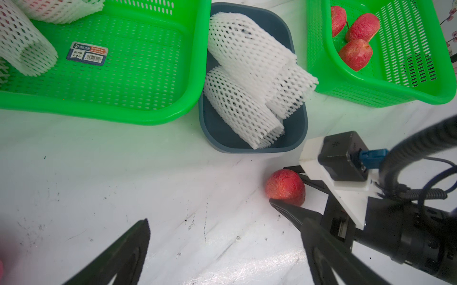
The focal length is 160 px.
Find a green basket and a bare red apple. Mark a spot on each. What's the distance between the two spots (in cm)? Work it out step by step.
Green basket: pixel (408, 72), depth ≈ 33.9 cm
Bare red apple: pixel (356, 52), depth ≈ 31.6 cm
Offset in the image plane ≈ 13.3 cm
Depth offset = 33.9 − 31.6 = 2.3 cm
Straight-line distance = √(offset in the image plane² + depth offset²) = √(13.3² + 2.3²) = 13.5 cm
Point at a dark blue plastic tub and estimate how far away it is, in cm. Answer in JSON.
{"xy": [295, 131], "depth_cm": 24.6}
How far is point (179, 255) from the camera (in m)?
0.22
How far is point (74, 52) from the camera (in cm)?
25.8
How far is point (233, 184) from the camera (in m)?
0.26
